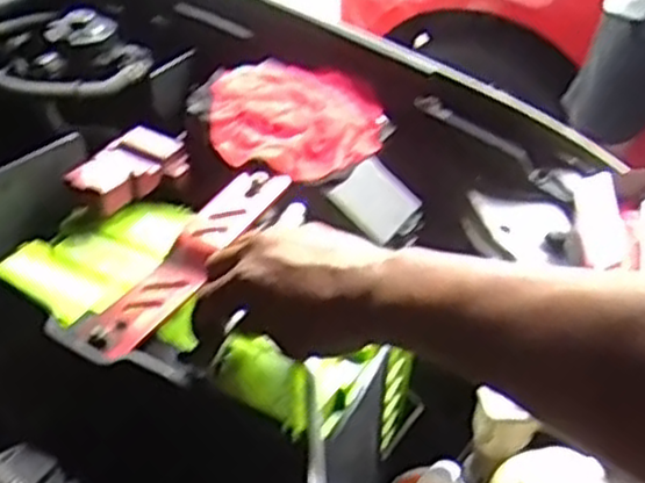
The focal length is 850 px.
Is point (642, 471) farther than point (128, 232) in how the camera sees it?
No

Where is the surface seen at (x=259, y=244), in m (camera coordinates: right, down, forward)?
(-0.039, 0.002, 0.522)

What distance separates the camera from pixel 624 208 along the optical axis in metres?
0.68

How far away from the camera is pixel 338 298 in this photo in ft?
1.62

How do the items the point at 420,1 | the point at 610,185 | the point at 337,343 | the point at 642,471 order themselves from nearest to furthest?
the point at 642,471
the point at 337,343
the point at 610,185
the point at 420,1

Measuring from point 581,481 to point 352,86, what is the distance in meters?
0.43

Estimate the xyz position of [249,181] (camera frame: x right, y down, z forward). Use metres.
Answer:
(-0.059, -0.049, 0.689)

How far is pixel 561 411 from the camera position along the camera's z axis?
15.89 inches

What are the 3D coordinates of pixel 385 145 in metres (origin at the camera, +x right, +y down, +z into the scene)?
(0.057, -0.087, 0.779)

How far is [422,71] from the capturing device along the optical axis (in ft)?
2.62

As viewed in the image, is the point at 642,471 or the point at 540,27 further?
the point at 540,27

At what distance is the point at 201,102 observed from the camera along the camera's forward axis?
75.5cm

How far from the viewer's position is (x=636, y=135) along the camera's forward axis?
2161 mm

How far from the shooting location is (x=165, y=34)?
905mm

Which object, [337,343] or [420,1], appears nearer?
[337,343]

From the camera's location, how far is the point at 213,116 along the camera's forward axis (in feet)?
2.46

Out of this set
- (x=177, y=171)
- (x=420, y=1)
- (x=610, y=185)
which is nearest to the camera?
(x=610, y=185)

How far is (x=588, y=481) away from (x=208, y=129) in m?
0.42

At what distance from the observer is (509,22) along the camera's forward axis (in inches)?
86.92

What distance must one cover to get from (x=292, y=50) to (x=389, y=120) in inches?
5.64

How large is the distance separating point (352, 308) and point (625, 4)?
57.77 inches

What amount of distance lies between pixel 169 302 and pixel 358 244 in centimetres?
14.2

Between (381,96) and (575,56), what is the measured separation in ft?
4.61
